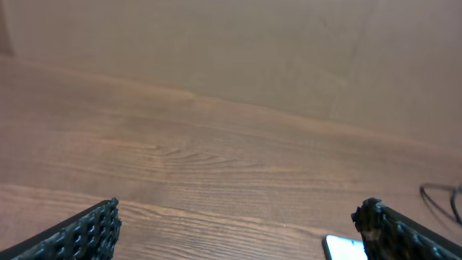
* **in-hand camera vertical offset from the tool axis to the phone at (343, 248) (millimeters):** down by 189
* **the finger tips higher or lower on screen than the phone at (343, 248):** higher
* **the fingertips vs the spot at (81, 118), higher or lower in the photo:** lower
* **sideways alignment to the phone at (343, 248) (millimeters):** right by 141
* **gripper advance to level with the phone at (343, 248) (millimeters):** 126
